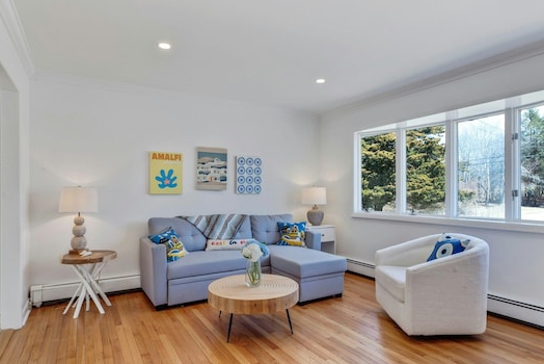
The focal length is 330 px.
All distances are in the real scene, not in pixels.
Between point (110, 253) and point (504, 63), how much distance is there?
4.24 meters

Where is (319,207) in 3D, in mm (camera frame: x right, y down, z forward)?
(775, 421, 5382)

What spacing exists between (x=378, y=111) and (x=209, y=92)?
2.26 metres

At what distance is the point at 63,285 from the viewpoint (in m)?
3.49

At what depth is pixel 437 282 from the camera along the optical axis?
2590mm

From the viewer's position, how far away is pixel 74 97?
144 inches

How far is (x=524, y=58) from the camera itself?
9.72 feet

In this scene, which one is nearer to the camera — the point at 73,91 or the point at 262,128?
the point at 73,91

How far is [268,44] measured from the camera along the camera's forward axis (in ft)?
9.41

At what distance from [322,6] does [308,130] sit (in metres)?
3.10

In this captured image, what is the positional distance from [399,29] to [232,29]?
1.32m

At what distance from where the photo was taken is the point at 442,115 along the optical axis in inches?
149

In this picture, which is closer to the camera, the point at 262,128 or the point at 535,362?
the point at 535,362

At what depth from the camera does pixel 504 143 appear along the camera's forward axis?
3336mm

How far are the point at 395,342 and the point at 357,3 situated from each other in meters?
2.53

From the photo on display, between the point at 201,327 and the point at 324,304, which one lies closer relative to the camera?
the point at 201,327

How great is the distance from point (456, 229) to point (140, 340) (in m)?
3.28

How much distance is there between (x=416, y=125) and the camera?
13.9ft

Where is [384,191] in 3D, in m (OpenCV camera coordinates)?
(1.57, 0.14, 4.59)

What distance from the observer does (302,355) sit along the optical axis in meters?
2.37

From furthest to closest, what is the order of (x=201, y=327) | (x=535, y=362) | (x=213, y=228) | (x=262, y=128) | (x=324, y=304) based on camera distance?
(x=262, y=128), (x=213, y=228), (x=324, y=304), (x=201, y=327), (x=535, y=362)

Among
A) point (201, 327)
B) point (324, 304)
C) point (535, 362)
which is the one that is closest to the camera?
point (535, 362)

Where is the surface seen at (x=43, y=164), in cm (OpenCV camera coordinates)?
(-245, -18, 348)
